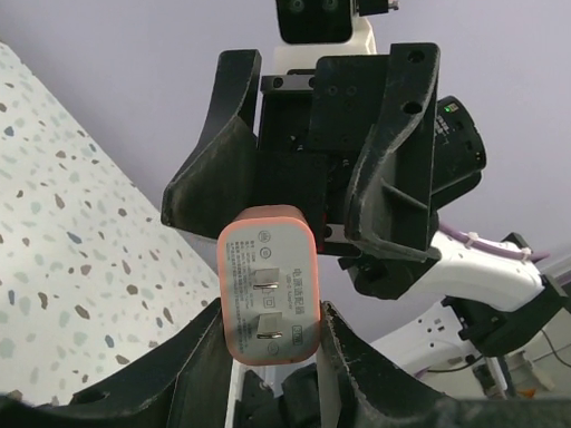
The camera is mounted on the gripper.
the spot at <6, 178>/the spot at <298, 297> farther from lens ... the spot at <6, 178>
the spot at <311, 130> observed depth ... 21.8 centimeters
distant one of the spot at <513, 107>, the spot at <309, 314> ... the spot at <513, 107>
